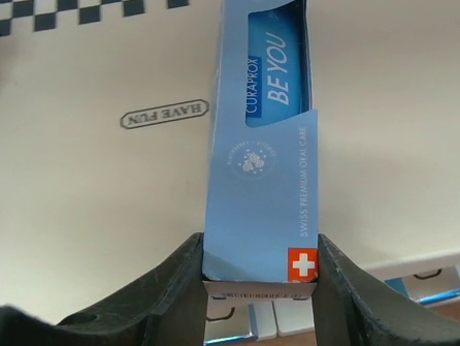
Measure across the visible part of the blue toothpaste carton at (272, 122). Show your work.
True span ≈ 3.7 cm
Opposite edges: (213, 121), (317, 123)
Apparent span = √((317 - 213)² + (123 - 121)²) = 104 px
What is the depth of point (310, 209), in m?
0.133
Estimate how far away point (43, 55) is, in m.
0.208
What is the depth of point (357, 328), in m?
0.076
